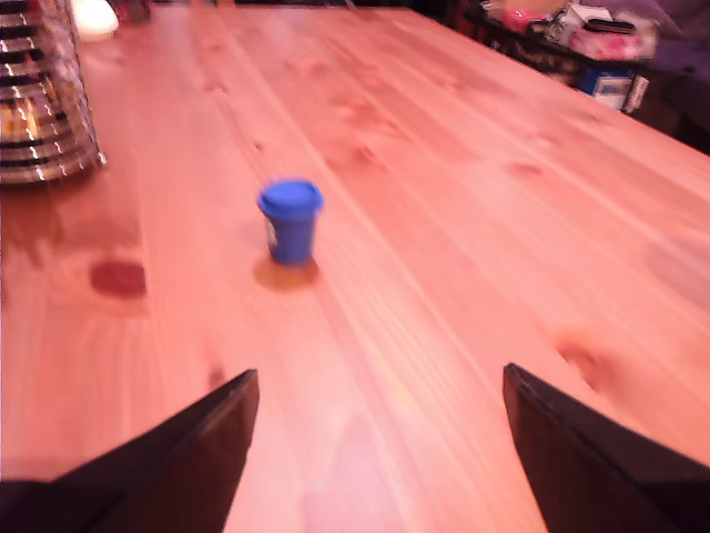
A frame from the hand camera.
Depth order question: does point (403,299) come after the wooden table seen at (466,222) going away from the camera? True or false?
false
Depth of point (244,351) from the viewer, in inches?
9.2 inches
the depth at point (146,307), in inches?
10.0 inches
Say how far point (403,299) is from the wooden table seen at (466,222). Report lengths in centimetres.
10.0 centimetres
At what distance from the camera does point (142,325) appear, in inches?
9.5 inches
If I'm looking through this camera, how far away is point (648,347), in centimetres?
26.1 centimetres
